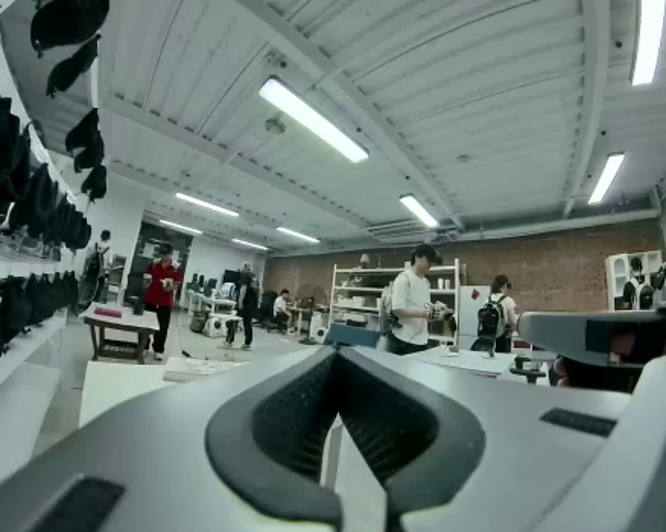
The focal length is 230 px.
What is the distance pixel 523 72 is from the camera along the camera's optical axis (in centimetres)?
111.6

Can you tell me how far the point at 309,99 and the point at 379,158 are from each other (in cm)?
120.2

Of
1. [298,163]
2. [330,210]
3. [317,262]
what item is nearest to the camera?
[298,163]

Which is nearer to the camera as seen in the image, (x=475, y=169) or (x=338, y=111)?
(x=338, y=111)

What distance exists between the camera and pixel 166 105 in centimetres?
188.8

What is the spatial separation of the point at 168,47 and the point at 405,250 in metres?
5.20

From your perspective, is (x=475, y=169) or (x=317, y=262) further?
(x=317, y=262)

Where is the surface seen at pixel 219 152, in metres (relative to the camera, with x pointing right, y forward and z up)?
(-1.526, 2.657, 1.476)

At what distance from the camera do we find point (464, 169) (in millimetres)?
2626

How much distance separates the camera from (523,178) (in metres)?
2.55

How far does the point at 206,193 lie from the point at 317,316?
12.438ft

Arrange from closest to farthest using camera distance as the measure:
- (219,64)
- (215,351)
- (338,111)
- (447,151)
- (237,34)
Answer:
(237,34) < (219,64) < (338,111) < (447,151) < (215,351)

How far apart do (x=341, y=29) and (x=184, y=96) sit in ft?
5.82

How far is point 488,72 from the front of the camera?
1235 mm

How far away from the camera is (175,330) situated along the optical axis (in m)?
4.02

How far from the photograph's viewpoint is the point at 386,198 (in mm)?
3813

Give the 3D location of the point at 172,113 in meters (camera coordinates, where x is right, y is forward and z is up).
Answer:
(-1.905, 2.015, 1.728)

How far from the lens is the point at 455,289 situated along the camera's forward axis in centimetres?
378.3

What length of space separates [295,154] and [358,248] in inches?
124.35

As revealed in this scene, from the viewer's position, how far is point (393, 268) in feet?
16.73

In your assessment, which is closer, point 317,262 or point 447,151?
point 447,151

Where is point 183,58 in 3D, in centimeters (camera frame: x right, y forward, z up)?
(-134.8, 132.4, 177.6)

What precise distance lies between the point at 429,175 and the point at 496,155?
2.923 feet
